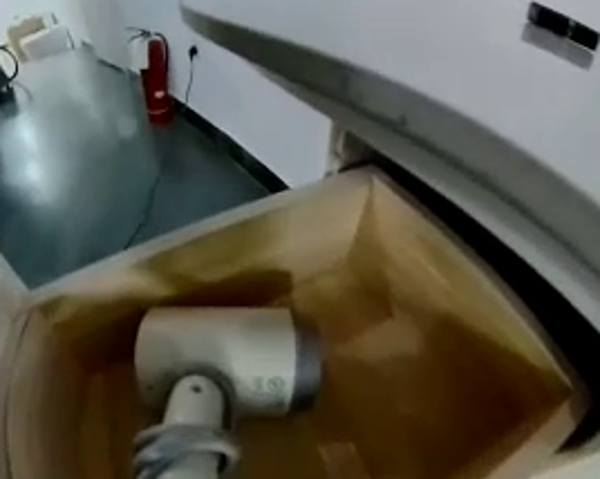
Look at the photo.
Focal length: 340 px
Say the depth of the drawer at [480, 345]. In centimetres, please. 25.1
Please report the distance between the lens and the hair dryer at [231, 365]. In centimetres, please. 17.9
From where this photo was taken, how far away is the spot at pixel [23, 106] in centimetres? 233.3
